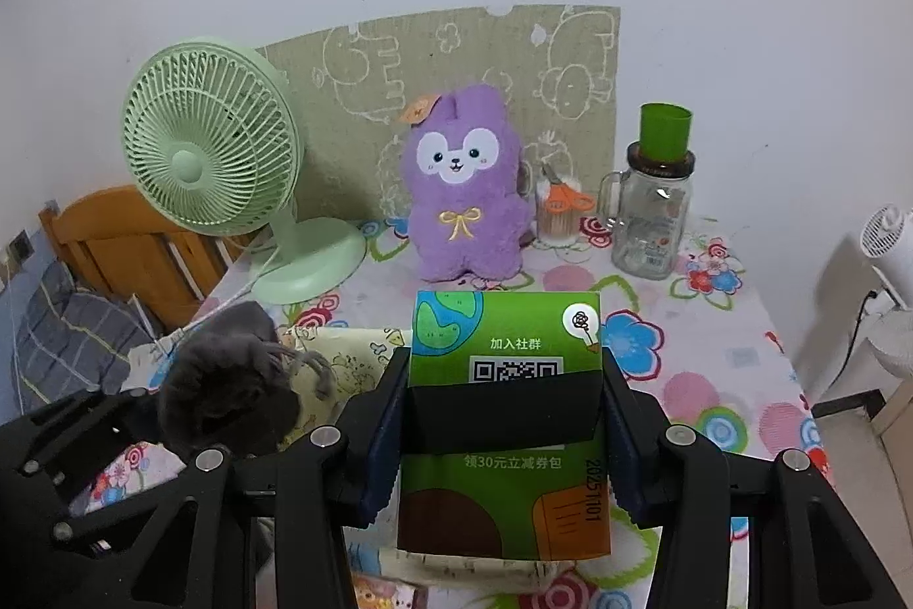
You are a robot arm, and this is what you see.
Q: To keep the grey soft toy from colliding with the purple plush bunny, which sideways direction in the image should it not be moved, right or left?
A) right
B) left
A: A
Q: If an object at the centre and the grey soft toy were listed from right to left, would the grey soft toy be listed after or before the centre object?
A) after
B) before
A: A
